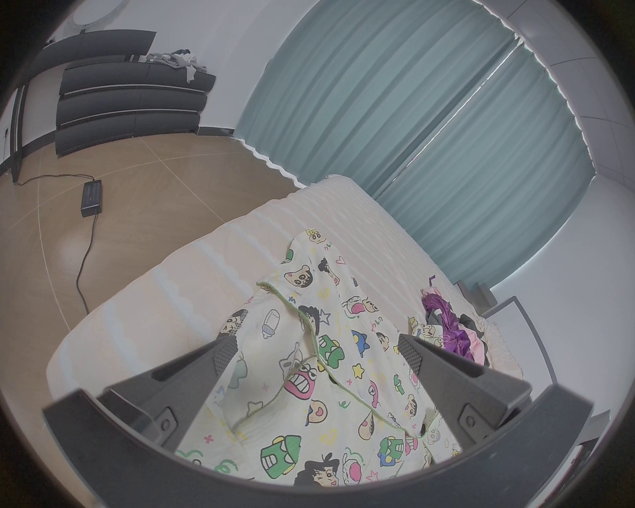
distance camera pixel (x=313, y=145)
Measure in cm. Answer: The depth is 139.9 cm.
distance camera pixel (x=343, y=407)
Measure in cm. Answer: The depth is 16.7 cm.
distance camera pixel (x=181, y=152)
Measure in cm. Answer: The depth is 89.6 cm.
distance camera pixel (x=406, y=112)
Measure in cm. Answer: The depth is 100.6 cm.
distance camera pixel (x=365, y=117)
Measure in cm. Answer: The depth is 113.7 cm.
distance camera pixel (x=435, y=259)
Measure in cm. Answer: The depth is 148.8 cm.
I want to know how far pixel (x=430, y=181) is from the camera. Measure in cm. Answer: The depth is 119.3 cm.
